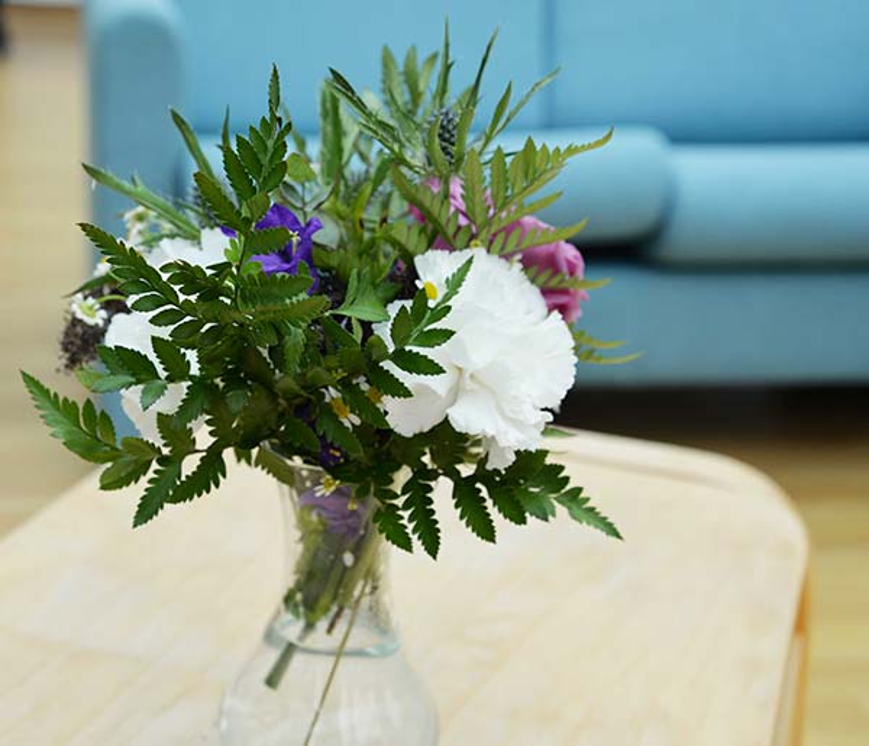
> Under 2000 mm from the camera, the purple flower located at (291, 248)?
Yes
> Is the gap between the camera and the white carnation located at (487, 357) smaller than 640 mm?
No
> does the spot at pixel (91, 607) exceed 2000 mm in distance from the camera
No
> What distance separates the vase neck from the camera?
About 960 mm
